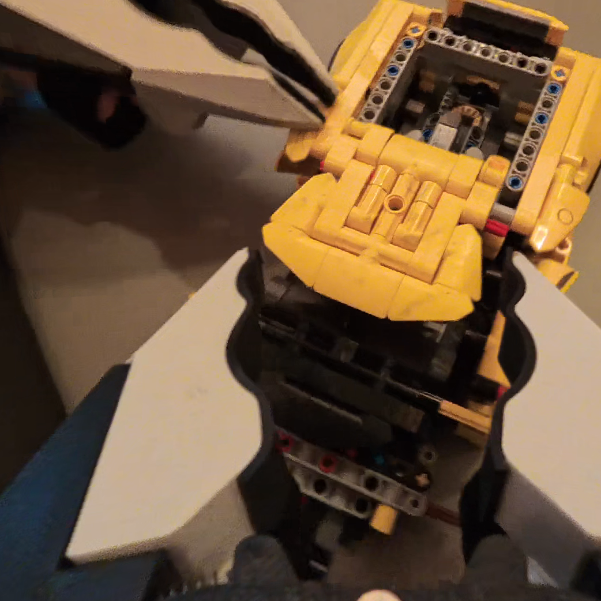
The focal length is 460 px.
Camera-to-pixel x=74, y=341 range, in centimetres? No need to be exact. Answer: Roughly 23 cm.
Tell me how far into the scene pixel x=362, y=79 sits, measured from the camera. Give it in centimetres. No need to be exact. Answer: Roughly 19 cm.
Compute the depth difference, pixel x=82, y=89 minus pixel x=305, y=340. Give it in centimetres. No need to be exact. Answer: Roughly 3 cm.
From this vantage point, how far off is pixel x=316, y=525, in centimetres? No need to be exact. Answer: Roughly 17 cm.
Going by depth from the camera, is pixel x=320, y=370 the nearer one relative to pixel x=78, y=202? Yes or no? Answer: Yes.
